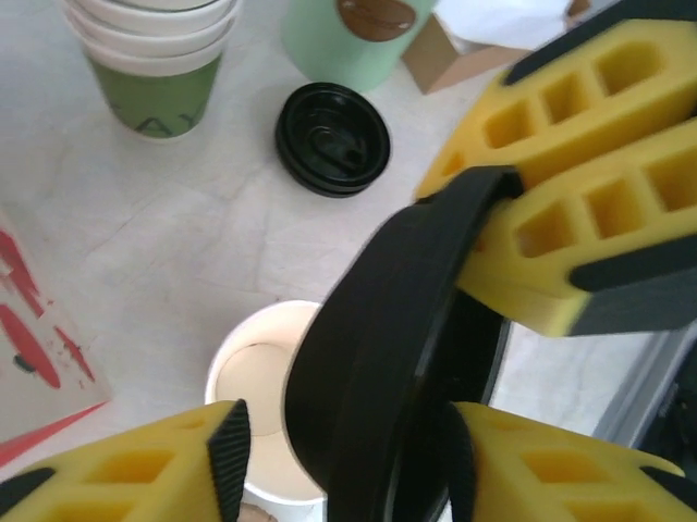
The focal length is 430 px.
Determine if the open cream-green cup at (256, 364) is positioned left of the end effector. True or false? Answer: True.
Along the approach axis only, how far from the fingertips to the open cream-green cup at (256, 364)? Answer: That'd be 6.6 in.
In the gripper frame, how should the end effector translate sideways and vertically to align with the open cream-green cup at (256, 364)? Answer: It's 2.4 in left and 4.8 in down.
